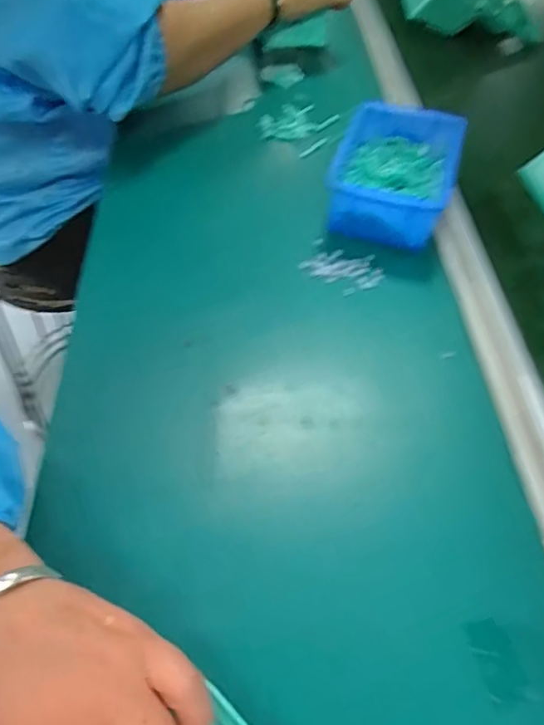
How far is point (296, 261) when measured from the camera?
47.0 centimetres

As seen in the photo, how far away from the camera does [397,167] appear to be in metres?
0.53

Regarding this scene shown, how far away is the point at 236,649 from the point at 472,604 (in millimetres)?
131

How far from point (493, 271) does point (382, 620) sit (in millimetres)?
307

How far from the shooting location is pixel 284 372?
0.40 m

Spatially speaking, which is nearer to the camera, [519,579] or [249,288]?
[519,579]

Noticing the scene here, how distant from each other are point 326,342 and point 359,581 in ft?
0.56

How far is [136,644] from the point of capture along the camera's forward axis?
0.22 meters

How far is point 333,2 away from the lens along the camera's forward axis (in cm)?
66.2

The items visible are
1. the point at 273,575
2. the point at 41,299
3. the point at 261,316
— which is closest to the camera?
the point at 273,575

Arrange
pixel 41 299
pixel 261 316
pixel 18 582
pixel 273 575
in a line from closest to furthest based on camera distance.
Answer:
1. pixel 18 582
2. pixel 273 575
3. pixel 261 316
4. pixel 41 299

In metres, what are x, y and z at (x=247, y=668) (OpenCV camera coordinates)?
(-0.014, 0.165, 0.306)

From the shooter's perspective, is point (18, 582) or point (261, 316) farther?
point (261, 316)

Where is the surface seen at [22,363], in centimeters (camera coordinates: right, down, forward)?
(-49.7, 0.2, 111.1)

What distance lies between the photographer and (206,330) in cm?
41.7

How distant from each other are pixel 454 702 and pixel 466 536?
86 mm

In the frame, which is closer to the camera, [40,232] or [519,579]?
[519,579]

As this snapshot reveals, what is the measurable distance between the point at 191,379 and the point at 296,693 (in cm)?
19.8

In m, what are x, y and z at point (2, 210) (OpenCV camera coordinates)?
(-0.334, -0.189, 0.691)

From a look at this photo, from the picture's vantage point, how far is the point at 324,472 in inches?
14.26

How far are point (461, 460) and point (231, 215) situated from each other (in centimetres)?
28.1

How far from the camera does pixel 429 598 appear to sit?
31.6 cm

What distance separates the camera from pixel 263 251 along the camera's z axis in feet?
1.54
